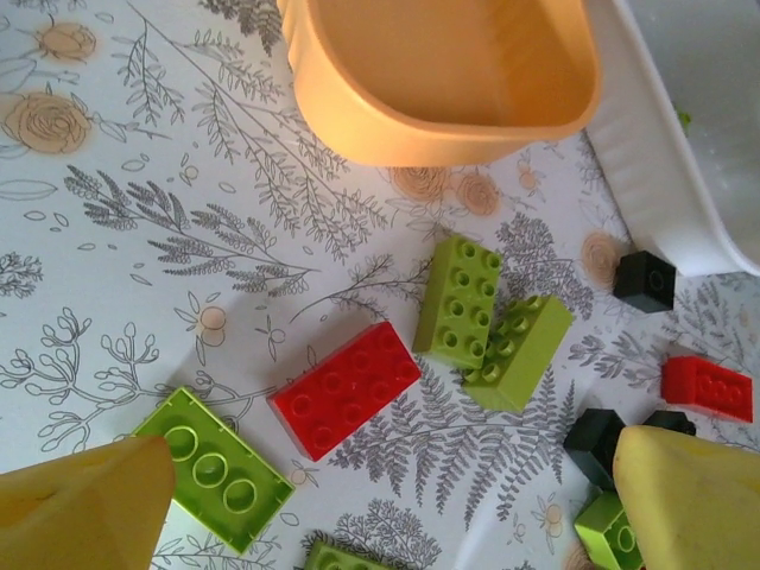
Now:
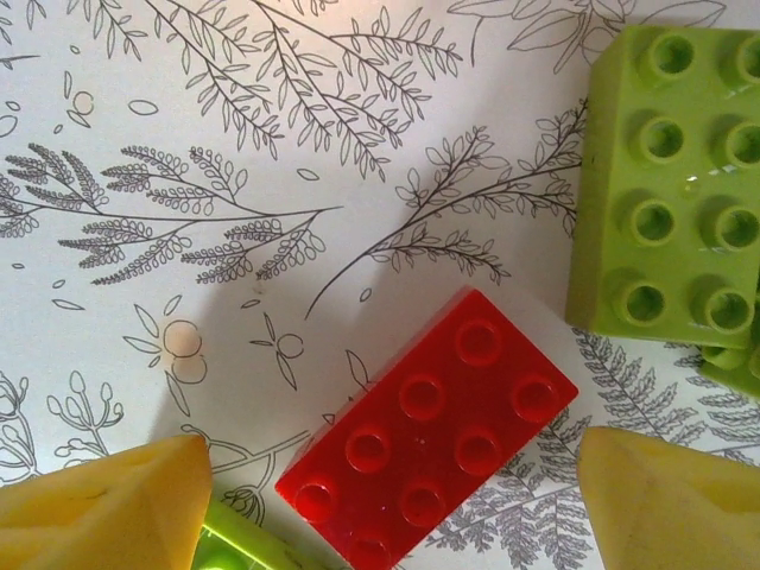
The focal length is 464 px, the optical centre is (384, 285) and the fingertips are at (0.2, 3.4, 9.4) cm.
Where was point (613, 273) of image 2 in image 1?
[440, 327]
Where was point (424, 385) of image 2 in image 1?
[363, 356]
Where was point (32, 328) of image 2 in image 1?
[109, 288]
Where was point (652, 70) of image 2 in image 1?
[462, 253]
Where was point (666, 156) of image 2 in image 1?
[464, 285]
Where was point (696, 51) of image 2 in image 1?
[475, 252]
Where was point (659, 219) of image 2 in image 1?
[459, 308]
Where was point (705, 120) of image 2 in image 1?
[476, 277]
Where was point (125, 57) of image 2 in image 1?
[224, 160]
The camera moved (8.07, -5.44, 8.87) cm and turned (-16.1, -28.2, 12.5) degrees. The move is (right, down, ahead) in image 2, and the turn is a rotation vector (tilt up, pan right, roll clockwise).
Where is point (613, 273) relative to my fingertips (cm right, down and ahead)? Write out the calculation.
Match in image 1: (440, 327)
Lens distortion: small
With the camera's turn undone = (440, 327) rotated by (16.1, 28.2, -12.5) degrees = (708, 142)
Parallax in y = 142 − 273 = -131 px
Pixels from centre = 142 − 285 = -143 px
Depth = (focal length × move down − pixels from centre × move ahead) ÷ parallax = (464 × (-5.44) − (-143) × 8.87) ÷ (-131) = (-2524.16 − (-1268.41)) ÷ (-131) = -1255.75 ÷ (-131) = 9.6 cm
Right of the camera = (x − centre x) × depth ÷ focal length = (613 − 384) × 9.6 ÷ 464 = 4.7 cm
Down from the camera = (y − centre y) × depth ÷ focal length = (273 − 285) × 9.6 ÷ 464 = -0.2 cm
Offset = (right, down, depth) − fingertips = (4.7, -0.2, 9.6) − (0.2, 3.4, 9.4) = (4.5, -3.6, 0.2) cm
Would closing now pinch that exact spot? no
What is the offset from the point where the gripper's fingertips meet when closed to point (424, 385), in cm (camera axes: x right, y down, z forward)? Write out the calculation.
Match in image 1: (363, 356)
Lens distortion: small
With the camera's turn undone = (363, 356) rotated by (16.1, 28.2, -12.5) degrees = (609, 199)
Parallax in y = 199 − 385 = -186 px
Pixels from centre = 199 − 285 = -86 px
Depth = (focal length × move down − pixels from centre × move ahead) ÷ parallax = (464 × (-5.44) − (-86) × 8.87) ÷ (-186) = (-2524.16 − (-762.82)) ÷ (-186) = -1761.34 ÷ (-186) = 9.5 cm
Right of the camera = (x − centre x) × depth ÷ focal length = (424 − 384) × 9.5 ÷ 464 = 0.8 cm
Down from the camera = (y − centre y) × depth ÷ focal length = (385 − 285) × 9.5 ÷ 464 = 2.0 cm
Offset = (right, down, depth) − fingertips = (0.8, 2.0, 9.5) − (0.2, 3.4, 9.4) = (0.6, -1.4, 0.1) cm
Would closing now pinch that exact spot? maybe
